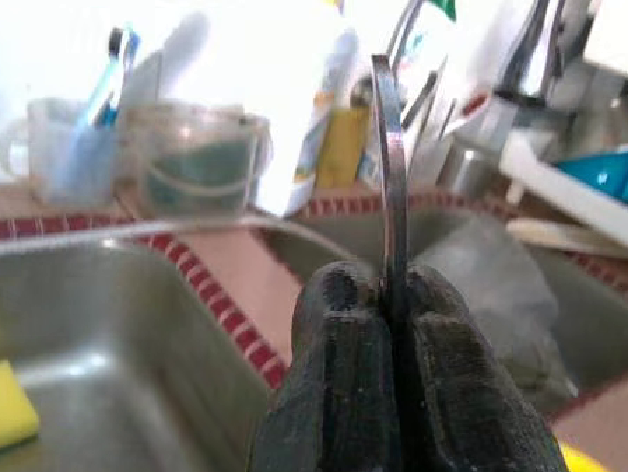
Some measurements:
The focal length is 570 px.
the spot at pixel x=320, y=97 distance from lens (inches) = 21.1
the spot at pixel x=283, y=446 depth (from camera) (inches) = 2.3
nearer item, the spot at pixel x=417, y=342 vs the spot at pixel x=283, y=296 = spot at pixel x=417, y=342
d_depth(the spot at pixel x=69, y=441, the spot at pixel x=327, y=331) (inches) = 15.7
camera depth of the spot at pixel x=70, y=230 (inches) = 18.5
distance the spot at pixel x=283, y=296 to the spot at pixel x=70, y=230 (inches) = 7.2
